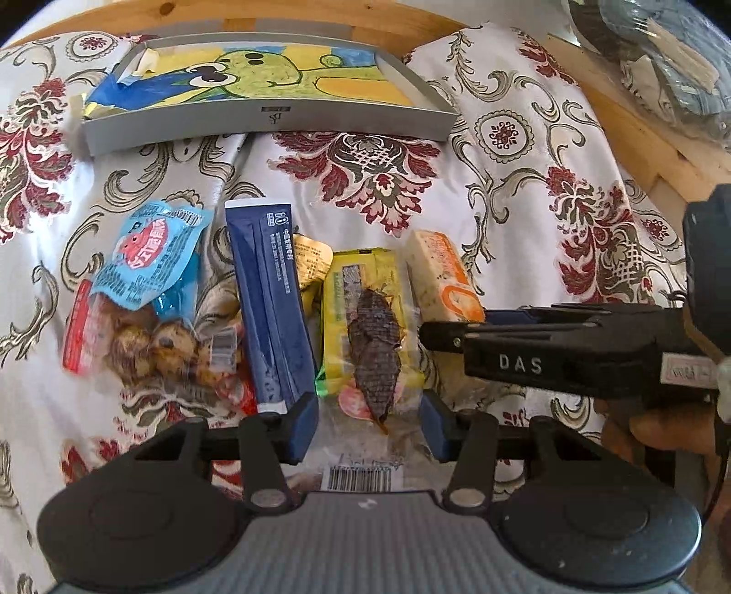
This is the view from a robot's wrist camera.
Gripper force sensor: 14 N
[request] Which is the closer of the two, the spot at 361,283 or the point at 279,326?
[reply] The point at 279,326
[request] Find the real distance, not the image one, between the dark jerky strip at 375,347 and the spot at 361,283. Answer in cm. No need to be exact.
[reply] 6 centimetres
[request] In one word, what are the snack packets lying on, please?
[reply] Tablecloth
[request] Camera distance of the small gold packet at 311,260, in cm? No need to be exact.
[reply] 21 centimetres
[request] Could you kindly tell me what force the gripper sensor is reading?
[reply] 14 N
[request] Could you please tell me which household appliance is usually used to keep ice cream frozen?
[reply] A freezer
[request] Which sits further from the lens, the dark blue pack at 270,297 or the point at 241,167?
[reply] The point at 241,167
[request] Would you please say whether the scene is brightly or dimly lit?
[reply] Brightly lit
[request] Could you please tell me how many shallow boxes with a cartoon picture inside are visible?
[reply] Just one
